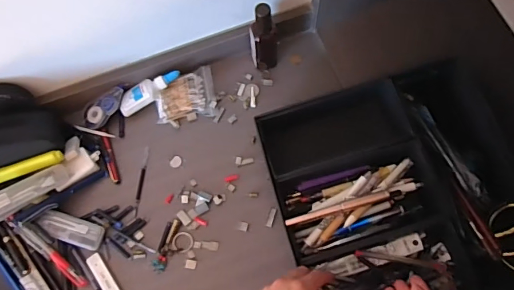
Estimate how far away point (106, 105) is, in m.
0.685
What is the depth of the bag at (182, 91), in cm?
70.7
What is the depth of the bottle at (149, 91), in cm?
69.8
